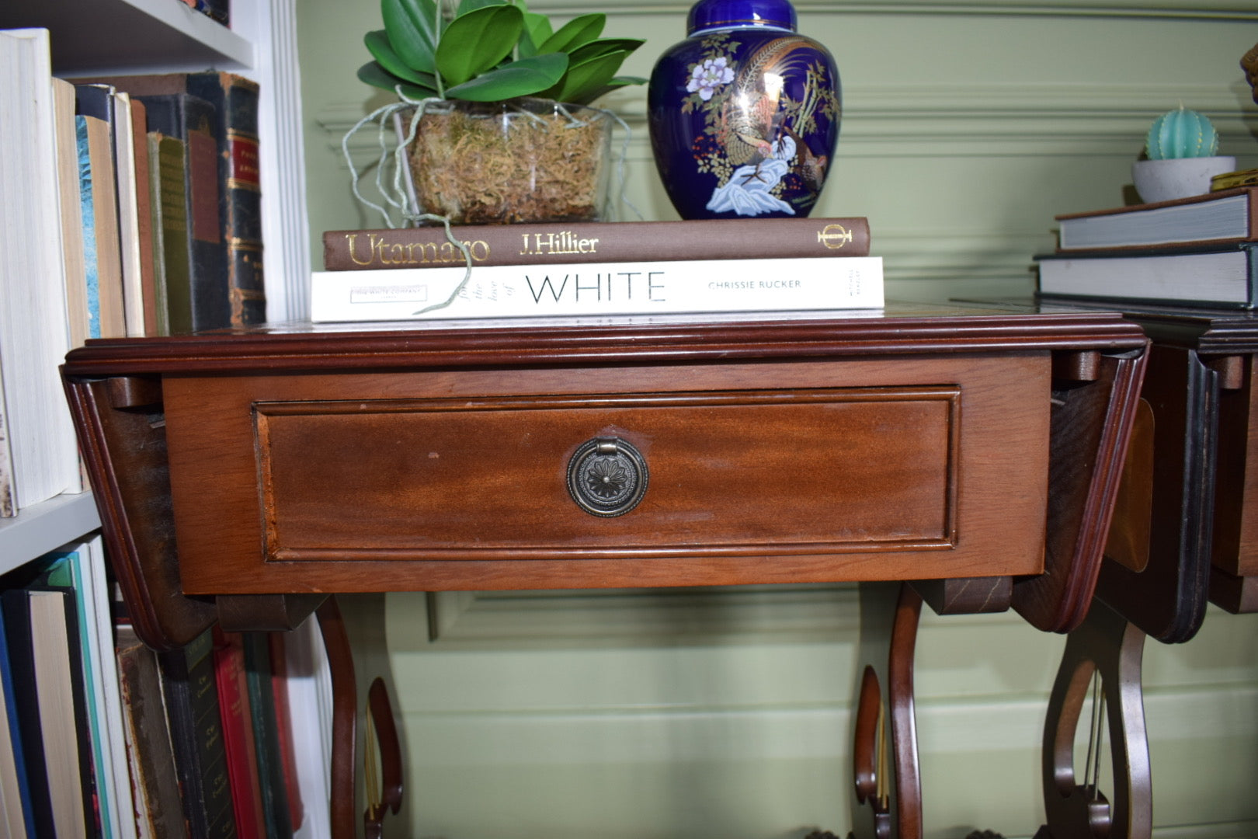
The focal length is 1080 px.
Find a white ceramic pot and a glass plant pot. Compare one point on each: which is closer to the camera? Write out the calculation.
White ceramic pot: pixel (1178, 176), depth: about 66.0 cm
Glass plant pot: pixel (512, 162), depth: about 56.3 cm
Depths: 56.3 < 66.0
Closer to the camera: glass plant pot
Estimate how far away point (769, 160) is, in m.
0.56
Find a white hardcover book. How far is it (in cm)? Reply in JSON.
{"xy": [598, 287], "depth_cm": 51.5}
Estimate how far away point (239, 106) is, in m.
0.65
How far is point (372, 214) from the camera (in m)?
0.77
